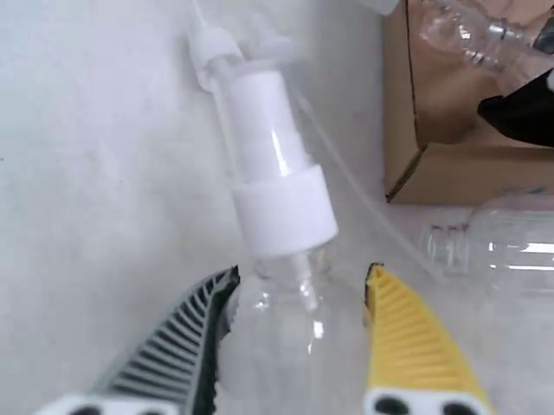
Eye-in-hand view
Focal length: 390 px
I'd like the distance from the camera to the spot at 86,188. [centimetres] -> 18.9
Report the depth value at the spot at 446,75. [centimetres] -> 18.9
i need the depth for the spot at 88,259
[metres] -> 0.179
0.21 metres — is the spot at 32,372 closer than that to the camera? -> yes
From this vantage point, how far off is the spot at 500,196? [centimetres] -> 16.2
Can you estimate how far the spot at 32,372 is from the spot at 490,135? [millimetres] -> 225
